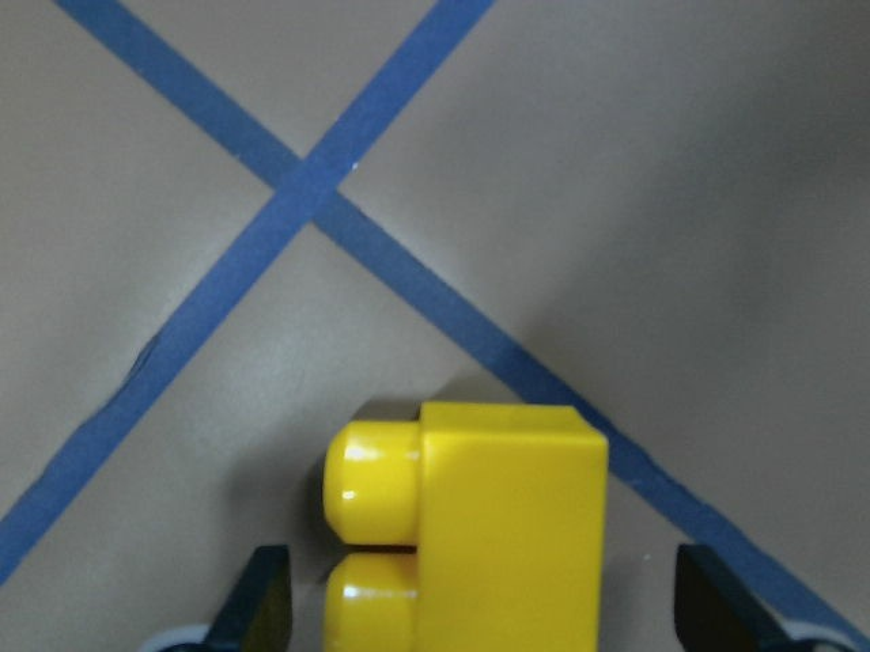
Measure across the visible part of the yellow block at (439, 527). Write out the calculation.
Actual size: about 5.8 cm
Endpoints: (331, 527), (604, 527)
Size in pixels = 604 - 331 = 273 px
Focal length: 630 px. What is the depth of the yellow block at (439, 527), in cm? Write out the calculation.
Depth = focal length * actual size / size in pixels = 630 * 5.8 / 273 = 13.4 cm
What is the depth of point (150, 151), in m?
0.154
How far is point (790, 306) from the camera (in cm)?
16.2
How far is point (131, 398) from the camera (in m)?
0.158
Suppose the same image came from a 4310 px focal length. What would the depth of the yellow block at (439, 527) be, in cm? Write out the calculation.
Depth = focal length * actual size / size in pixels = 4310 * 5.8 / 273 = 91.6 cm
